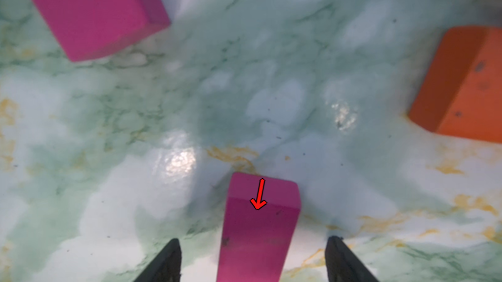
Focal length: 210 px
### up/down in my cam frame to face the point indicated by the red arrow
Up.

